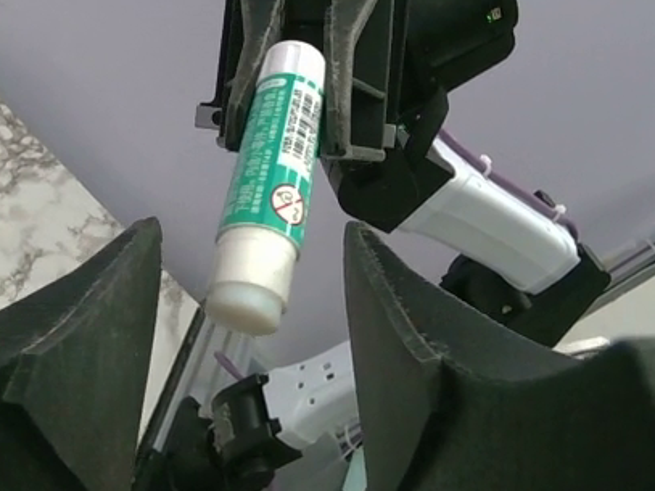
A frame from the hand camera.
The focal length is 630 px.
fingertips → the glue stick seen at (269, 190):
0.013 m.
